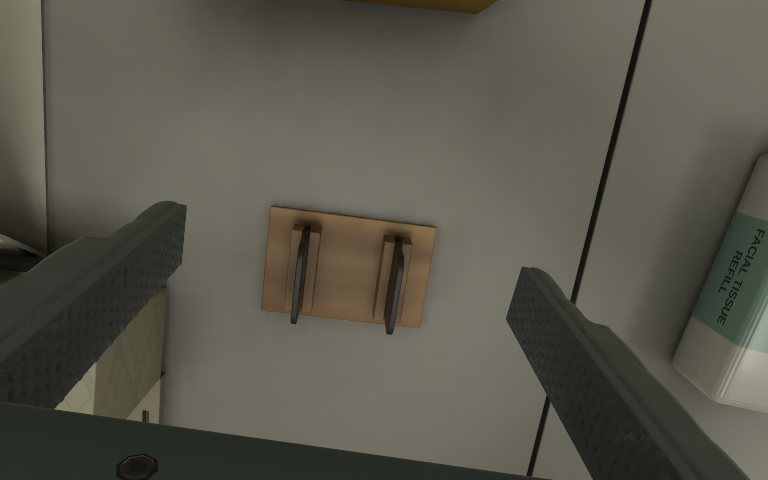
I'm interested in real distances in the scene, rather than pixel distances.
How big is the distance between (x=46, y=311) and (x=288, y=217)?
0.267 meters

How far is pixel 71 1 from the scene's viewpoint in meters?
0.339

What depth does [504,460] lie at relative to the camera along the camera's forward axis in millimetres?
447

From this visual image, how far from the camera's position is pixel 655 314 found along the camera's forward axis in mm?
418

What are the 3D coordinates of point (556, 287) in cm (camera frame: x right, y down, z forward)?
(6.2, 1.7, 19.3)

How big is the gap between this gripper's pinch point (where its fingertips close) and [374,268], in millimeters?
185

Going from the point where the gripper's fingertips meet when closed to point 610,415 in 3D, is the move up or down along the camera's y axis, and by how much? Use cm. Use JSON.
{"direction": "down", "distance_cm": 3.4}

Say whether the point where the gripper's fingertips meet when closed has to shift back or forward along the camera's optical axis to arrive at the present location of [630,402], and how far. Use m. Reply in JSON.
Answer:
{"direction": "back", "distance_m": 0.080}

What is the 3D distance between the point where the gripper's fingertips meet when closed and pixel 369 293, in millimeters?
192

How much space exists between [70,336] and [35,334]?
0.015 meters

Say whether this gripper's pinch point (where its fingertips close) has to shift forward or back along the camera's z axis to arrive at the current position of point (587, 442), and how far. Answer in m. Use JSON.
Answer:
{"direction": "back", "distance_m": 0.067}

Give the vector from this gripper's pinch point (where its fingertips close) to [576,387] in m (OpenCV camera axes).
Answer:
(0.066, 0.032, -0.056)

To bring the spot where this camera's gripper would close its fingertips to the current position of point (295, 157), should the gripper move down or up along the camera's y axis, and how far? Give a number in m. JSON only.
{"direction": "up", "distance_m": 0.067}

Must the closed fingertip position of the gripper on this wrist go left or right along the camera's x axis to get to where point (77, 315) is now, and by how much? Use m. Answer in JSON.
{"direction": "left", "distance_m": 0.059}

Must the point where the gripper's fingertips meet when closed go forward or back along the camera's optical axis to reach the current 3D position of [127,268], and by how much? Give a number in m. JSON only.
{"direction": "back", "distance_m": 0.060}

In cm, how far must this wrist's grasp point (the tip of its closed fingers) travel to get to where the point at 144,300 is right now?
7.6

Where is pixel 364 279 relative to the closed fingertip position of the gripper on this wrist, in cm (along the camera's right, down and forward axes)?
(-0.3, 2.0, 18.6)

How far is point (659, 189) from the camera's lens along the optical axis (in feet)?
1.284

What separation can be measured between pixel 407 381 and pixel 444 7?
27.3 centimetres

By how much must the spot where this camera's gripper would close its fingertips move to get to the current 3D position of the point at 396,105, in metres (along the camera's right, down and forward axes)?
(0.020, -0.102, 0.158)
